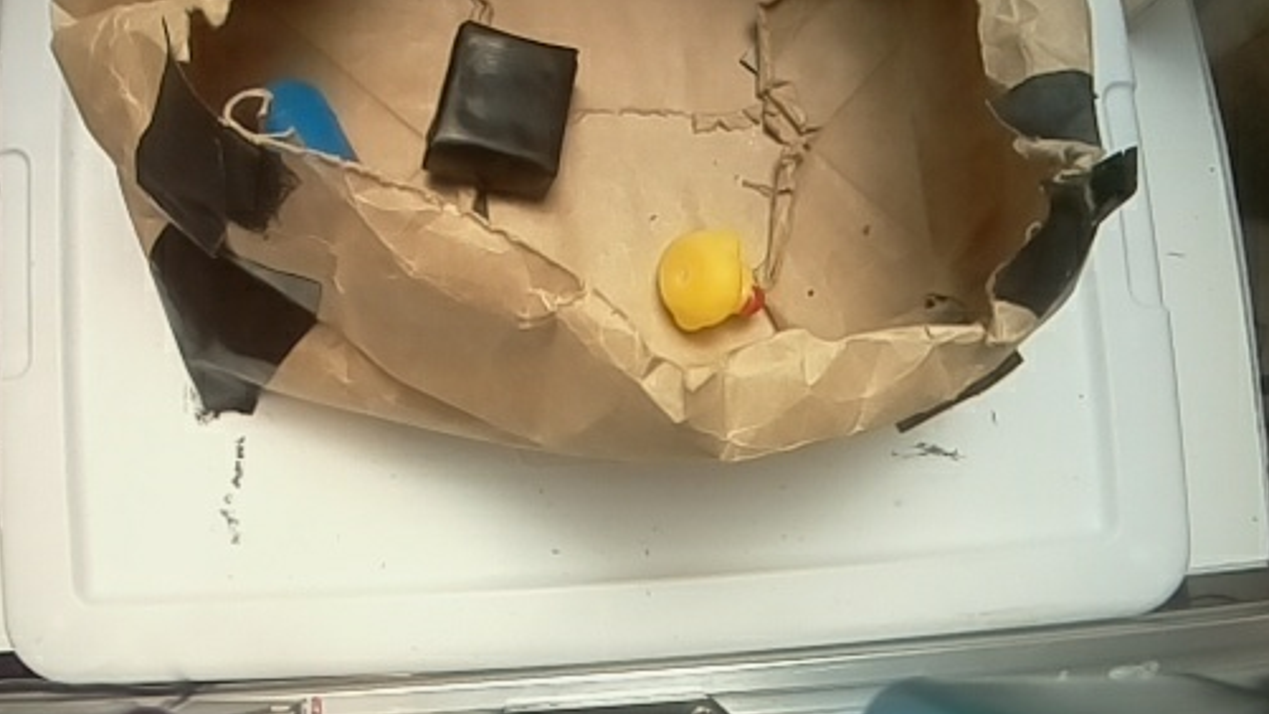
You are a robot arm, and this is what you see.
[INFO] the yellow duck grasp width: 3.1 cm
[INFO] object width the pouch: 4.4 cm
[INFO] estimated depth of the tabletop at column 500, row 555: 30.1 cm
